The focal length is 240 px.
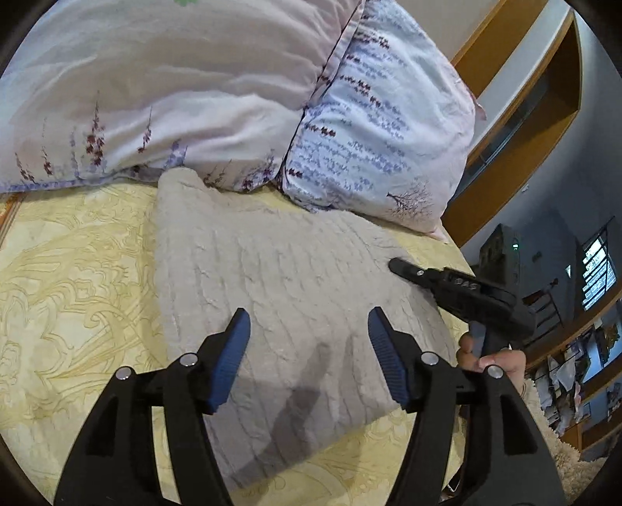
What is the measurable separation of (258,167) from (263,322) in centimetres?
18.5

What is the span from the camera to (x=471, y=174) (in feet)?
4.478

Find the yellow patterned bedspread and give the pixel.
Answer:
(70, 296)

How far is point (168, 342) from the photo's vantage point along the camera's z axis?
101mm

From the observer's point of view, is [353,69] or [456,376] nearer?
[456,376]

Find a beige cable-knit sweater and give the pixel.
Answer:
[280,280]

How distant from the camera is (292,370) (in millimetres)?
127

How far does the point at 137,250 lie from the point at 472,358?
31.6 cm

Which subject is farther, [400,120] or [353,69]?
[400,120]

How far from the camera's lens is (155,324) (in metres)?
0.137

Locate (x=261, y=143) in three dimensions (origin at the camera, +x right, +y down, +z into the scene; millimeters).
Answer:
(-53, -120, 235)

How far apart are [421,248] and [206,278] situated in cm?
41.6

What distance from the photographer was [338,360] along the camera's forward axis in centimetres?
14.6

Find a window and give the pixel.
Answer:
(595, 273)

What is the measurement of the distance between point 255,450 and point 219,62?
11.38 inches

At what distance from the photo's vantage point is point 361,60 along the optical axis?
0.755 ft

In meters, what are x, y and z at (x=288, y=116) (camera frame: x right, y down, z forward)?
(-0.026, -0.163, 0.249)

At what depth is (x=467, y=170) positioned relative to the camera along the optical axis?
1338mm

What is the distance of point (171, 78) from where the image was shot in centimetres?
13.9
